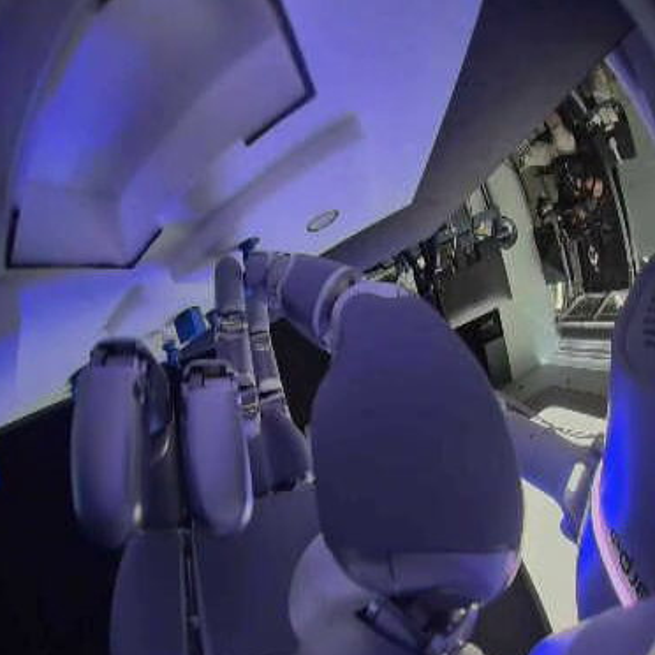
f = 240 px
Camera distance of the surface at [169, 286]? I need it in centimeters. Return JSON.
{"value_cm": 11.9}

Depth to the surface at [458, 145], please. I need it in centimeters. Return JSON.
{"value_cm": 14.8}

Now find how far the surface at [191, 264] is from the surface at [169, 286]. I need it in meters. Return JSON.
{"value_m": 0.021}

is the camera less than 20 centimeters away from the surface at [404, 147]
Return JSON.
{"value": true}

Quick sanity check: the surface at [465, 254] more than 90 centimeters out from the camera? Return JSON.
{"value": true}

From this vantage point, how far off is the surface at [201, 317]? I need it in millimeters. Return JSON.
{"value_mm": 171}

